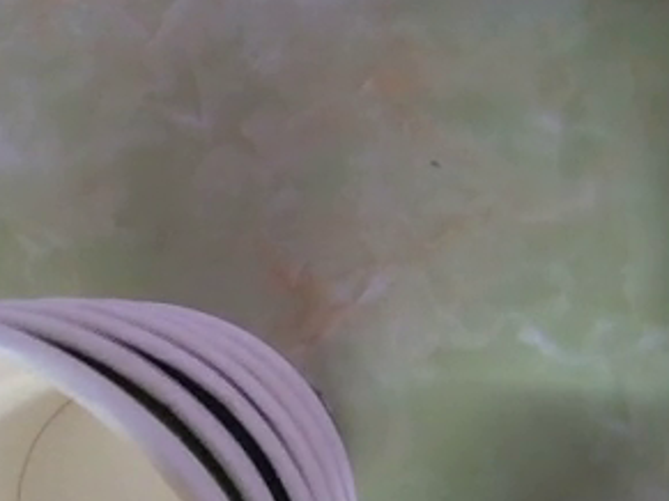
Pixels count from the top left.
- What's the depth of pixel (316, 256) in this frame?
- 277 mm
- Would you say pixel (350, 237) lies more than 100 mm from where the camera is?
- yes
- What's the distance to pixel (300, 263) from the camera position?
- 278 mm
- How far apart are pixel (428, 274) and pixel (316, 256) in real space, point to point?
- 35 mm
